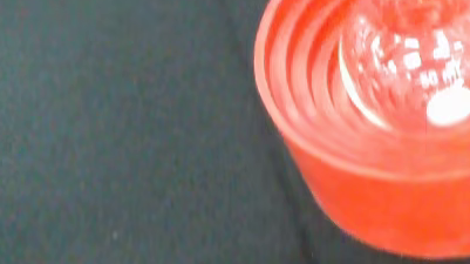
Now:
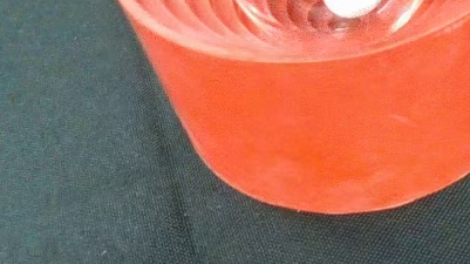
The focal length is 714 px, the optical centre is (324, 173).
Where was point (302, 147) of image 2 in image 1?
[410, 222]
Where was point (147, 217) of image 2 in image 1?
[283, 257]
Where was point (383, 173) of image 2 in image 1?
out of view
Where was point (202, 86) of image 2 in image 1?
[335, 183]
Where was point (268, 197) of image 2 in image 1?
[378, 245]
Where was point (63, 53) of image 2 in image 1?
[201, 110]
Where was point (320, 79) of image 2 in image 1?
[428, 188]
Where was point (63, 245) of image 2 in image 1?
out of view
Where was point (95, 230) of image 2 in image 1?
out of view
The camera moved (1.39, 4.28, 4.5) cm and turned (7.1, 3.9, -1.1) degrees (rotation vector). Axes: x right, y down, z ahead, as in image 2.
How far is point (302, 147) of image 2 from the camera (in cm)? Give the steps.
In image 1: (410, 222)
Lens distortion: small
With the camera's turn undone = (410, 222) rotated by (-7.1, -3.9, 1.1) degrees = (360, 313)
Shift in y = 313 - 147 = 166 px
Pixels from centre = 313 - 173 = 140 px
Depth = (focal length * move down - pixels from centre * move ahead) / shift = (714 * 4.28 - 140 * 4.5) / 166 = (3055.92 - 630) / 166 = 2425.92 / 166 = 14.6 cm
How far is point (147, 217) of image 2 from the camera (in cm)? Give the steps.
In image 1: (283, 257)
Lens distortion: small
With the camera's turn undone = (283, 257) rotated by (-7.1, -3.9, 1.1) degrees = (230, 348)
Shift in y = 348 - 217 = 131 px
Pixels from centre = 348 - 173 = 175 px
Depth = (focal length * move down - pixels from centre * move ahead) / shift = (714 * 4.28 - 175 * 4.5) / 131 = (3055.92 - 787.5) / 131 = 2268.42 / 131 = 17.3 cm
